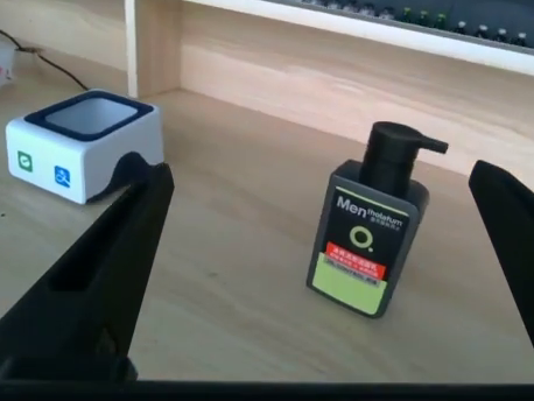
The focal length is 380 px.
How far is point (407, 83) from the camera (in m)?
0.53
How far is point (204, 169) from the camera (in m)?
0.45
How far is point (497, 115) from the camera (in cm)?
50.1
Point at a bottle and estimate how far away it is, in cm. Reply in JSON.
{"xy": [374, 198], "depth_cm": 24.6}
